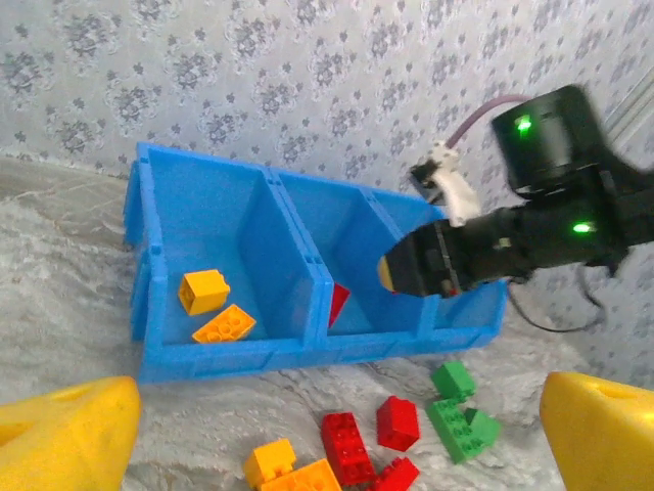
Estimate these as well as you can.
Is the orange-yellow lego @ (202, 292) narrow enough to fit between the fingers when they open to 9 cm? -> Yes
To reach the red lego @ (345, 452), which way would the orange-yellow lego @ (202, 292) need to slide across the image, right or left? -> right
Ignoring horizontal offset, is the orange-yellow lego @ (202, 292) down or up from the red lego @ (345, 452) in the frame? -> up
